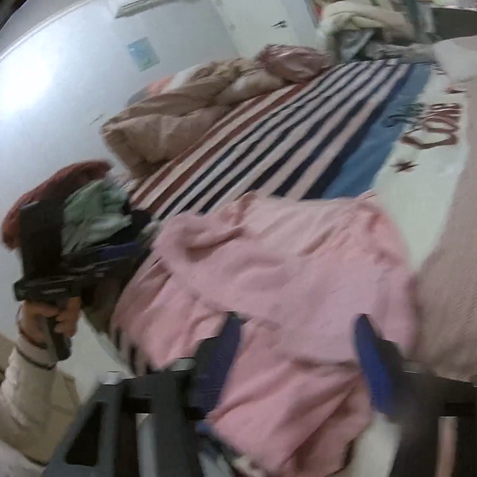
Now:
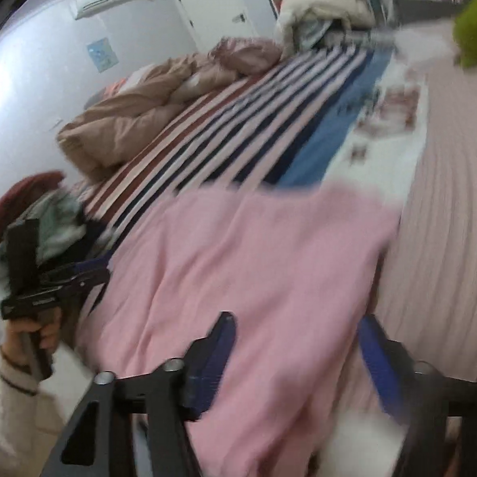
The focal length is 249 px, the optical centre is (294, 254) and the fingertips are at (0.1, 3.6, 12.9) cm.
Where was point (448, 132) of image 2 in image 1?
out of view
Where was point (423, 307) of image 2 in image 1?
[461, 311]
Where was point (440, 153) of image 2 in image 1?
out of view
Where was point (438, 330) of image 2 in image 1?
[472, 334]
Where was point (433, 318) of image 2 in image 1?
[469, 322]
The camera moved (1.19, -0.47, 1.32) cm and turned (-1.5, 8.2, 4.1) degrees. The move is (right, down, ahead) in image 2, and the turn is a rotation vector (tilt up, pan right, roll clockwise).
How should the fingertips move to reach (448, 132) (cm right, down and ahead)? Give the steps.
Same point in image 1: out of view, so can't triangulate
Depth ≈ 20.9 cm
Right of the camera ≈ 16.9 cm
Down from the camera ≈ -13.4 cm
Offset = (right, down, depth) − fingertips = (16.9, -13.4, 20.9) − (0.1, 3.6, 12.9) = (16.8, -17.0, 8.0) cm
Between the fingers? no
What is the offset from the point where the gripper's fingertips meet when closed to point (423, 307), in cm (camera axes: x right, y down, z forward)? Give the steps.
Same point in image 1: (461, 311)
Lens distortion: too large to triangulate
Depth ≈ 12.1 cm
Right of the camera ≈ 7.1 cm
Down from the camera ≈ 2.9 cm
Offset = (right, down, depth) − fingertips = (7.1, 2.9, 12.1) − (0.1, 3.6, 12.9) = (7.0, -0.7, -0.8) cm
Between the fingers? no
